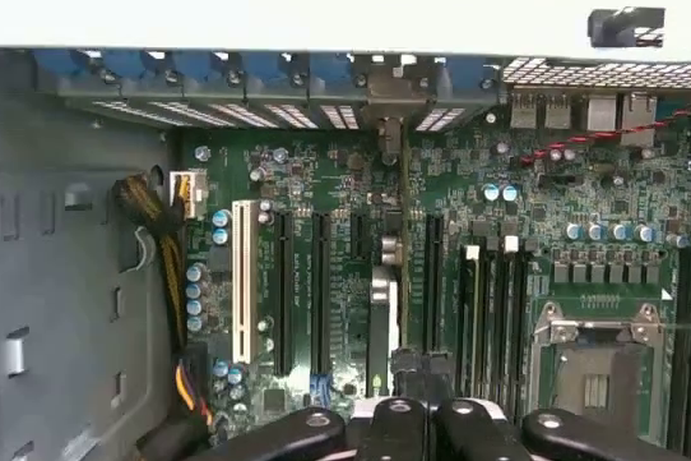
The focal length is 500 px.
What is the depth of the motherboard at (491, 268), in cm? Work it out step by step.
Actual size ≈ 27.4 cm
Endpoints: (188, 265), (679, 270)
Size in pixels = √((679 - 188)² + (270 - 265)²) = 491 px
Distance from the camera = focal length × actual size / size in pixels = 500 × 27.4 / 491 = 27.9 cm
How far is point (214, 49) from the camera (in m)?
0.12
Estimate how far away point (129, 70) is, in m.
0.15
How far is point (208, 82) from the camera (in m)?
0.16
